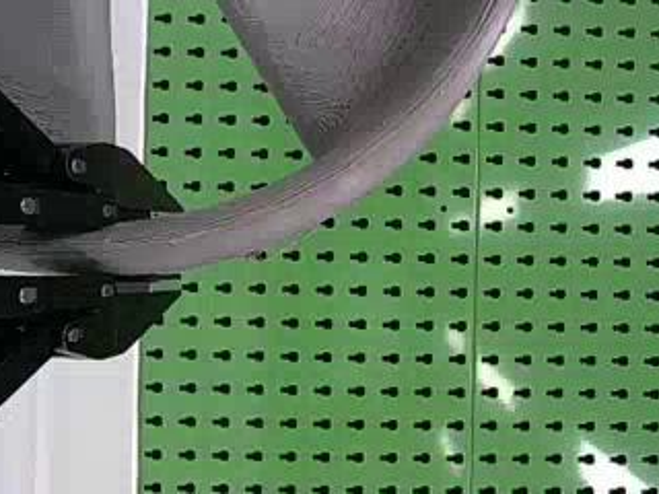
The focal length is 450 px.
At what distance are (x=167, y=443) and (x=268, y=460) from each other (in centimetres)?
15.0

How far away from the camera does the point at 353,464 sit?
2.131 ft

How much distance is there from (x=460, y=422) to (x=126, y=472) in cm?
48.7

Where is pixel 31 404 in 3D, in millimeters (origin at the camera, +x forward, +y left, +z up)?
(458, 295, -157)

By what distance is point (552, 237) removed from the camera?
2.101ft

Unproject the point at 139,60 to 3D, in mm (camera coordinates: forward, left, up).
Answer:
(652, 270, 265)

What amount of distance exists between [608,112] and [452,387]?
0.47m

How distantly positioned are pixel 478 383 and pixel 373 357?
161 mm

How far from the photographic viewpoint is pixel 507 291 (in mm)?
644

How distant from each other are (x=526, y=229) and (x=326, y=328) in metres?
0.34

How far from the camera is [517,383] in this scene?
0.64 meters

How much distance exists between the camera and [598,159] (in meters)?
0.64

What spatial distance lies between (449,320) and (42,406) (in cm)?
50.8

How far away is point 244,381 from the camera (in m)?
0.66

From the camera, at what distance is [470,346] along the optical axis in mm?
645

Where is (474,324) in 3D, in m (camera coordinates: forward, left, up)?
(0.646, -0.216, -0.115)

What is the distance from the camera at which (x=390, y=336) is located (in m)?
0.65

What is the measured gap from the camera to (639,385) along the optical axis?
630mm
